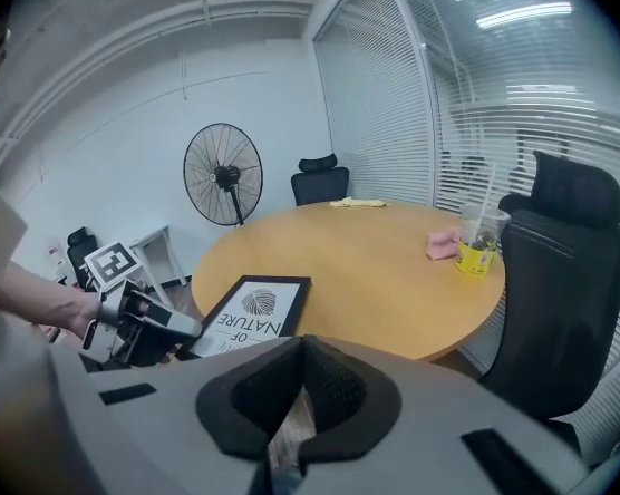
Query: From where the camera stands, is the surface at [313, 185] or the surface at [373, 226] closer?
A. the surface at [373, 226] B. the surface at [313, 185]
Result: A.
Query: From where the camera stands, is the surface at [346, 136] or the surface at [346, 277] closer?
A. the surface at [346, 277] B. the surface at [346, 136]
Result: A.
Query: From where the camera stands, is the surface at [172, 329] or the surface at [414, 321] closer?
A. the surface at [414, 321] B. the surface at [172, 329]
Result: B.
